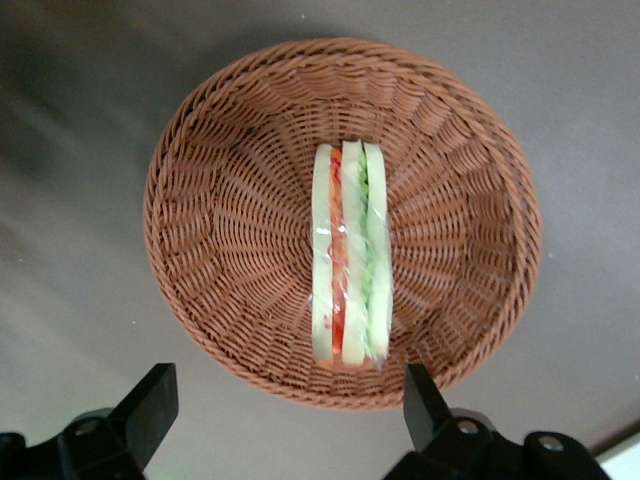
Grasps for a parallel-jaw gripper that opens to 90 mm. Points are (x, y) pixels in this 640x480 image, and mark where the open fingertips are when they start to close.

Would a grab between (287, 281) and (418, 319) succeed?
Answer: Yes

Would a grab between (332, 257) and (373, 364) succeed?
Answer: No

